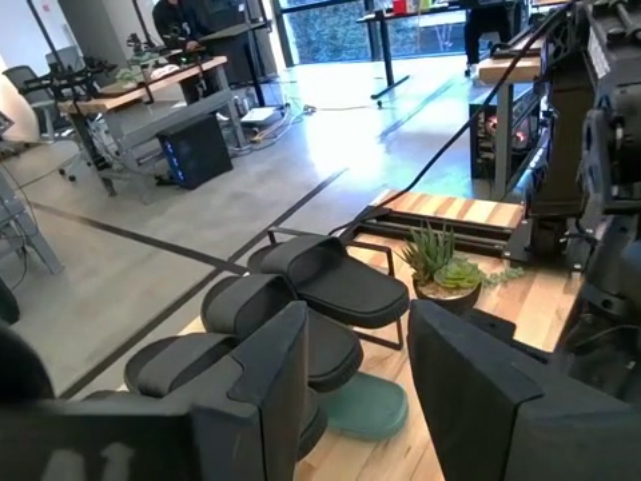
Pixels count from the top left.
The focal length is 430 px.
200 cm — is the surface at (402, 271) closer than that to the camera? (Y/N)
Y.

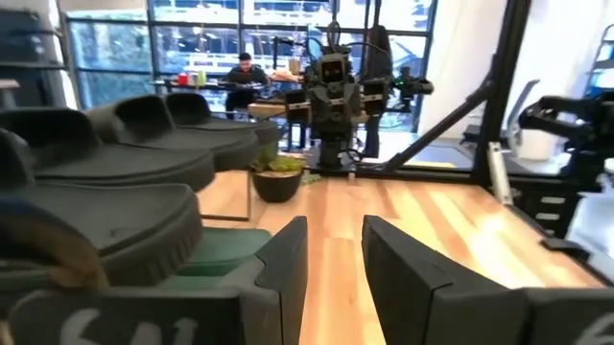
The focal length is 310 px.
69 cm — is the surface at (432, 242) closer than that to the camera? (Y/N)
Y.

